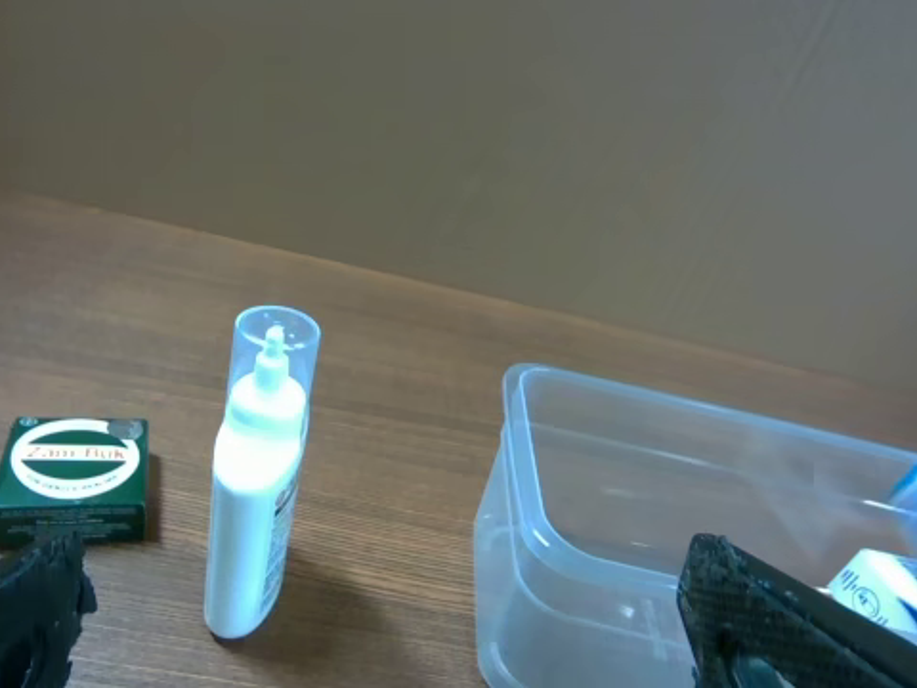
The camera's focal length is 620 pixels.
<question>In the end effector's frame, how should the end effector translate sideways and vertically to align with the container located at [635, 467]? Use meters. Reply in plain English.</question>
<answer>Move the gripper 0.13 metres right and 0.13 metres down.</answer>
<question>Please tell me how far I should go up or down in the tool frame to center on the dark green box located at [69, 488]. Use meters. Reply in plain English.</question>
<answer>Move the gripper 0.11 metres down.</answer>
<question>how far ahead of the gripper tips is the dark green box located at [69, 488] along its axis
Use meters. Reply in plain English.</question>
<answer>I'd say 0.15 metres.</answer>
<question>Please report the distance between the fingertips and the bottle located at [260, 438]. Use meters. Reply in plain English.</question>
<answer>0.12 metres in a straight line.</answer>
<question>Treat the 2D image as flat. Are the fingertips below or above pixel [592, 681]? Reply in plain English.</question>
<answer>In the 2D image, the fingertips are above pixel [592, 681].</answer>
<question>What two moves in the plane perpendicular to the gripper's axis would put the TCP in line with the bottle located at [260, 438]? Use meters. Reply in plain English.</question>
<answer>To center the bottle located at [260, 438] on the tool axis, the gripper moves 0.04 metres left and 0.05 metres down.</answer>
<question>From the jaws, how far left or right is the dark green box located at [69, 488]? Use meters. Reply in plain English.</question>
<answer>Close to 0.14 metres left.</answer>
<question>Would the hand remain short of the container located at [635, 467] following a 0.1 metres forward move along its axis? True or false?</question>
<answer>True</answer>
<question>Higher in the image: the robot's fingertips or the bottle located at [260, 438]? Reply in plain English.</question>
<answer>The bottle located at [260, 438] is higher in the image.</answer>
